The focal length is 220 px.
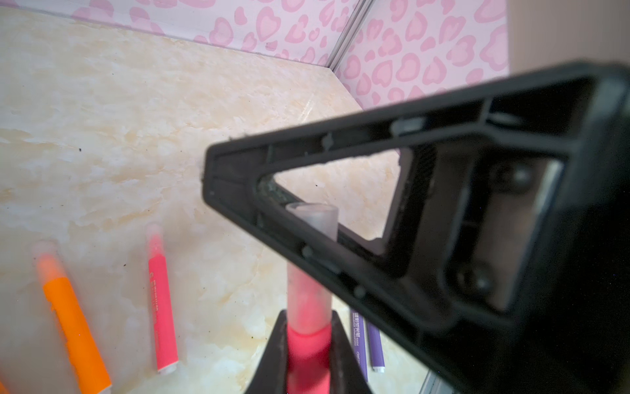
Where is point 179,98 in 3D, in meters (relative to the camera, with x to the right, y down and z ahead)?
(-0.212, -0.154, 0.370)

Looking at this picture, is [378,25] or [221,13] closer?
[221,13]

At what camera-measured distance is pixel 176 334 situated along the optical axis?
21.1 cm

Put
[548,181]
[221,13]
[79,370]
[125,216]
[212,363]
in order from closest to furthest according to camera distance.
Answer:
[548,181]
[79,370]
[212,363]
[125,216]
[221,13]

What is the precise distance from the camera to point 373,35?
2.304 ft

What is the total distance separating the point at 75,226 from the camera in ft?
0.713

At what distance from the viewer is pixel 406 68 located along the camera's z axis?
66.0cm

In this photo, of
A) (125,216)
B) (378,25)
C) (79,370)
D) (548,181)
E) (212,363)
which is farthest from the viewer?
(378,25)

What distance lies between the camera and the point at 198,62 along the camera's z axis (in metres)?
0.442

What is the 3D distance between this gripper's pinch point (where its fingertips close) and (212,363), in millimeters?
179

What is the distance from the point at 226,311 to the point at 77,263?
0.143 metres

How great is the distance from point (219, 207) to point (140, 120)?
1.144 ft

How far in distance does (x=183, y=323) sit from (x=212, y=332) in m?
0.030

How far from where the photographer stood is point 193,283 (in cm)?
24.0

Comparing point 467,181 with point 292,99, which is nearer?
point 467,181

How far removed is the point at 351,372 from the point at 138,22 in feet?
2.013

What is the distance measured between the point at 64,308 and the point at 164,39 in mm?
452

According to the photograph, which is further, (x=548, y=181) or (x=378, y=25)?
(x=378, y=25)

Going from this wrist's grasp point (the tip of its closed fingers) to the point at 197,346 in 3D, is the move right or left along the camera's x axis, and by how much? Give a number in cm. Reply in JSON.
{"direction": "left", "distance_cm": 10.5}

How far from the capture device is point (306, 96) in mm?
584

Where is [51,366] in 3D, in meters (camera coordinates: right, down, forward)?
(-0.193, 0.121, 0.166)

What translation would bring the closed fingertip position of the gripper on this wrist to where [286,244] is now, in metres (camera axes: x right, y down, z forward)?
(-0.005, -0.039, -0.036)

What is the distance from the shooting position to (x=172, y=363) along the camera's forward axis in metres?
0.191

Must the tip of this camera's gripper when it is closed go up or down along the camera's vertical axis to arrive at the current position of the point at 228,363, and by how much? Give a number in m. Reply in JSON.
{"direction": "down", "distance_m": 0.104}

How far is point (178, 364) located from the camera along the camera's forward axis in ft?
0.658

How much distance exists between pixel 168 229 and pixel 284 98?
1.259 ft

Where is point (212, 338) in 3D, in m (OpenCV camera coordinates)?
(-0.095, 0.134, 0.223)
